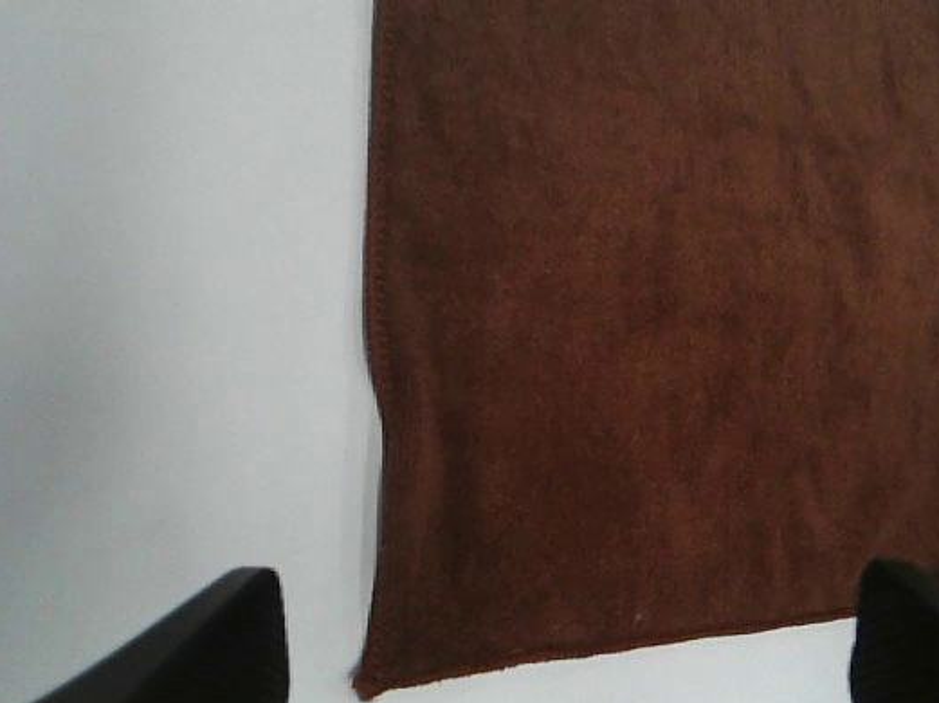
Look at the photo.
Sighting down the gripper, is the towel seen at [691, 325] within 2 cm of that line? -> nope
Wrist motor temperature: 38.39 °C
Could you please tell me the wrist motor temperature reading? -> 38.39 °C
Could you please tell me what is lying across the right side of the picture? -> A brown cloth
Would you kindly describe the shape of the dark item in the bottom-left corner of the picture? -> It is a wedge shape that slants upward to a blunt, rounded tip.
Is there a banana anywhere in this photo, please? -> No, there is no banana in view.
